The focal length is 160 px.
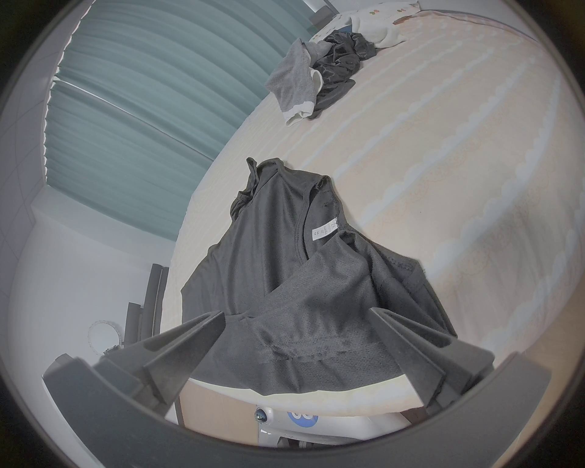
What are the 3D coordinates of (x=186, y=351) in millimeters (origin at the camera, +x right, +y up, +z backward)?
(-48, -54, -54)

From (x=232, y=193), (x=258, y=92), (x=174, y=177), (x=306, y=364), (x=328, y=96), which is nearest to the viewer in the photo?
(x=306, y=364)

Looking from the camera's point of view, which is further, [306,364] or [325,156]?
[325,156]

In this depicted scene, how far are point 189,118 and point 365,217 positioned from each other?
1.74 m

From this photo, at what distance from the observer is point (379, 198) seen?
5.78 inches

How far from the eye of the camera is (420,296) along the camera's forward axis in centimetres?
8.9

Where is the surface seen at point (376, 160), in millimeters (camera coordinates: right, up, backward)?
(99, 86, -162)

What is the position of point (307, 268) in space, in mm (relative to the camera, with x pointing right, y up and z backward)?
(15, -33, -150)

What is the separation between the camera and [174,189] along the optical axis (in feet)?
5.25

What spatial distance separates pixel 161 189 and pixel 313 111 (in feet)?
6.78

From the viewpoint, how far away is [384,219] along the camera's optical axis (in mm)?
136

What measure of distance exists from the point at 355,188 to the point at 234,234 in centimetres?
25.8

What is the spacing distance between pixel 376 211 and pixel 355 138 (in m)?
0.13

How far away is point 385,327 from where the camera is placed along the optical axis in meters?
0.07

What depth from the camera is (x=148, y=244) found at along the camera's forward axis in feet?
6.18

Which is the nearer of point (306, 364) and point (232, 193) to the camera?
point (306, 364)

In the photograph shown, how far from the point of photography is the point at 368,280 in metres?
0.12

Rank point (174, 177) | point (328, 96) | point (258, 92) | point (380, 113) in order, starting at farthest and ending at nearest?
point (174, 177), point (258, 92), point (328, 96), point (380, 113)

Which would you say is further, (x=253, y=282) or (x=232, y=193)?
(x=232, y=193)

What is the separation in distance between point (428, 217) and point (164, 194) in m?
2.30

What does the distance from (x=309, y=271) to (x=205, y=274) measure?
13.27 inches

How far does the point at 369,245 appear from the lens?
0.424ft

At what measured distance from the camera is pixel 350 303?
0.11 m
